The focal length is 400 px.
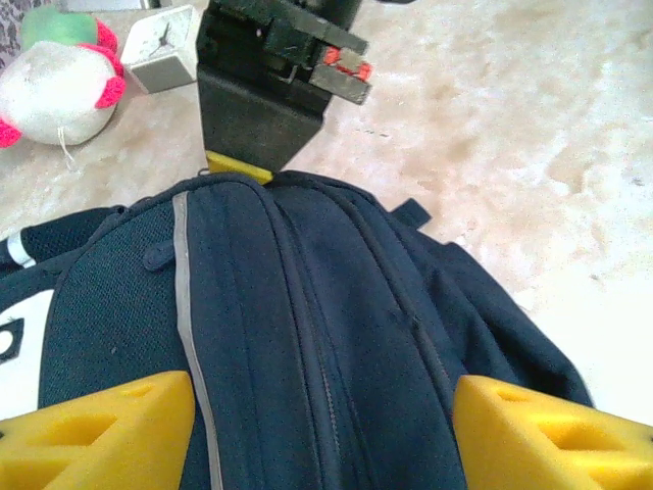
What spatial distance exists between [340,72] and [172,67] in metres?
0.348

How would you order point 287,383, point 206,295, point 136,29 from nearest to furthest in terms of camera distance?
point 287,383 → point 206,295 → point 136,29

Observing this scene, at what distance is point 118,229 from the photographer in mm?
223

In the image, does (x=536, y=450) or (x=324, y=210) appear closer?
(x=536, y=450)

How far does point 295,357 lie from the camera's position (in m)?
0.147

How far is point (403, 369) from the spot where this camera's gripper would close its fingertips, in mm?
61

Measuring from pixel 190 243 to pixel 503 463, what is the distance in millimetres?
151

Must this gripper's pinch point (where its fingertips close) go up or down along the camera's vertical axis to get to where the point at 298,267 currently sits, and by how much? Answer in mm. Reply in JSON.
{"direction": "up", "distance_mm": 26}

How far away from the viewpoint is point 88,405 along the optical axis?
0.073m

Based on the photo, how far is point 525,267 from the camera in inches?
10.41

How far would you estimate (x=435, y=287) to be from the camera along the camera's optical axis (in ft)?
0.652

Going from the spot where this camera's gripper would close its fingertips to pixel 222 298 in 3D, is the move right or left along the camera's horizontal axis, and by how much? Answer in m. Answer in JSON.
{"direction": "left", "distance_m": 0.041}

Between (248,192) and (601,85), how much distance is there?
31.1 cm

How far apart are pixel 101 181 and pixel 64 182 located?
0.158 ft

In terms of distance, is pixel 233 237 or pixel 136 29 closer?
pixel 233 237

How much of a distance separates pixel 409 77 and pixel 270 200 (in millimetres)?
260

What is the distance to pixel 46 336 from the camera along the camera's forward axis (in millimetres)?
210

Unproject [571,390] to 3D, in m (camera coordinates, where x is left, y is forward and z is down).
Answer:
(-0.109, 0.172, 0.061)

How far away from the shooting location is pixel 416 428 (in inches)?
5.34

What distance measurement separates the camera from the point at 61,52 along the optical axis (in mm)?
410

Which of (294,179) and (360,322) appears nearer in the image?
(360,322)

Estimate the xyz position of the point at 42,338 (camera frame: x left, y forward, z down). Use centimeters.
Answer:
(15.9, 22.8, 5.2)

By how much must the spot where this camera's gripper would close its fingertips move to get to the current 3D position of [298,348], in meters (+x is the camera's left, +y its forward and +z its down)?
(0.009, 0.055, 0.003)

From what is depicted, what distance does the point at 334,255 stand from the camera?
17.7 centimetres

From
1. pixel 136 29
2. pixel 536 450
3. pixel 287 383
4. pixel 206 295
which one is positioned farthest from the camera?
pixel 136 29

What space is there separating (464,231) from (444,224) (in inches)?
0.60

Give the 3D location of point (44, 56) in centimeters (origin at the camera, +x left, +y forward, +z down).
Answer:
(28.0, 40.3, -19.5)
